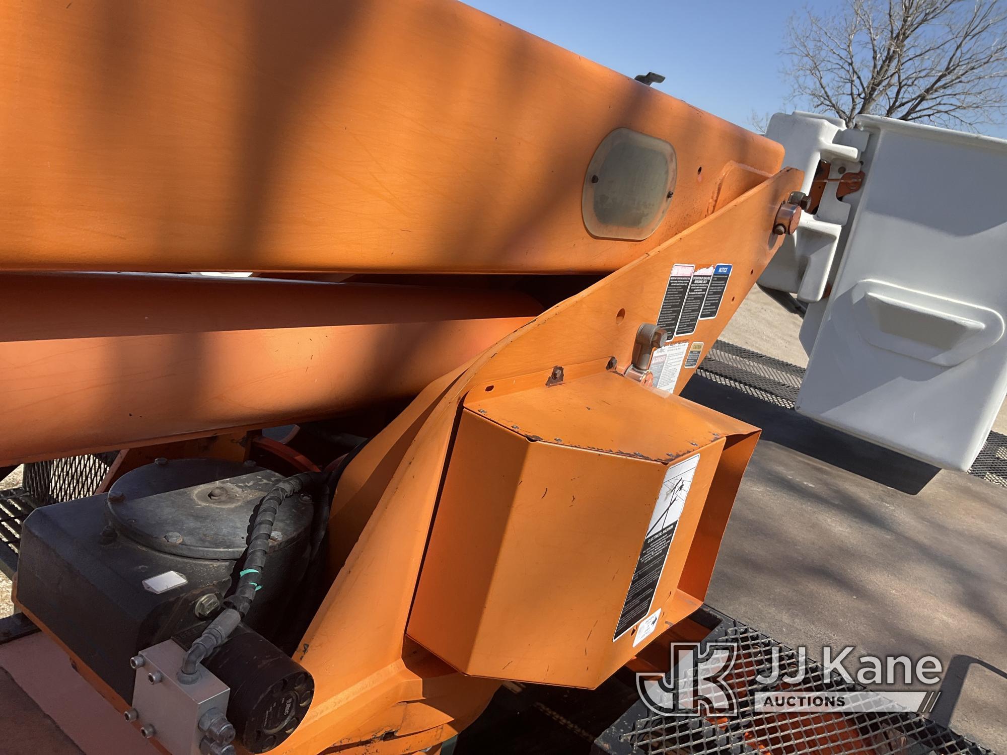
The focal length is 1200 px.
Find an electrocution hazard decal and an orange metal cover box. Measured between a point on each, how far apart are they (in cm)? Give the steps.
Electrocution hazard decal: pixel (656, 542), depth ≈ 198.8 cm
Orange metal cover box: pixel (574, 526), depth ≈ 183.1 cm
Offset in the image plane ≈ 15.3 cm
Depth offset = 198.8 - 183.1 = 15.7 cm
Straight-line distance = √(offset in the image plane² + depth offset²) = √(15.3² + 15.7²) = 21.9 cm
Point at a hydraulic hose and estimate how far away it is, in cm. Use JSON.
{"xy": [247, 571], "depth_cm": 166.8}
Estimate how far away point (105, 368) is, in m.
1.55
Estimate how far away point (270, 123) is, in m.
1.51
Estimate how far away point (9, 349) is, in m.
1.47
